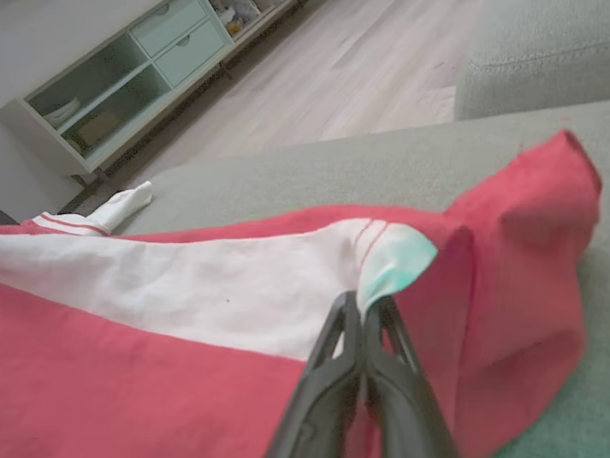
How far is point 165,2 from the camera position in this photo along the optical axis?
2.107 metres

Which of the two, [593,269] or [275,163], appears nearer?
[593,269]

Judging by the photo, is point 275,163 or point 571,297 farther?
point 275,163

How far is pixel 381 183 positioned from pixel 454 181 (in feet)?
0.174

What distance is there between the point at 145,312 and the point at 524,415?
151mm

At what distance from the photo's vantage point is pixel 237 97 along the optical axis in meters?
2.229

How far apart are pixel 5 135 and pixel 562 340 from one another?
239.2 cm

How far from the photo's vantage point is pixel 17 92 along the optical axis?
2054 millimetres

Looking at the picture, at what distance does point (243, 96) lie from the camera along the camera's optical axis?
2.164 m

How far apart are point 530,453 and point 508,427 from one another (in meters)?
0.011

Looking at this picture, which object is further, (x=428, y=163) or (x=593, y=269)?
(x=428, y=163)

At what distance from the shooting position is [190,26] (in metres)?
2.189

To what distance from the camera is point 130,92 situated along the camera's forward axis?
90.74 inches

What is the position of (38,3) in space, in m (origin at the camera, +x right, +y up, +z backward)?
(-1.182, 1.001, -2.100)

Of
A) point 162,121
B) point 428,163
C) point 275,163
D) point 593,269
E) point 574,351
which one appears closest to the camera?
point 574,351

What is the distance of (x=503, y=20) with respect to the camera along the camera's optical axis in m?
0.435

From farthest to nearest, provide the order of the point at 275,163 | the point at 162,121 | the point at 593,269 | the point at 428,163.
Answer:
1. the point at 162,121
2. the point at 275,163
3. the point at 428,163
4. the point at 593,269

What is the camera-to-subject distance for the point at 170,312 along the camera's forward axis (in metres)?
0.181

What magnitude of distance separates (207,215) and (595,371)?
0.310 metres

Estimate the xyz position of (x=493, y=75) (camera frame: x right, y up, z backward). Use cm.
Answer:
(18.7, 15.3, -41.6)

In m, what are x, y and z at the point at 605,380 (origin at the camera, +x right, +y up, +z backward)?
(0.093, -0.047, -0.116)

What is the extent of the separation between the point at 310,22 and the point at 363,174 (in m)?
2.604

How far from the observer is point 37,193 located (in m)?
2.119
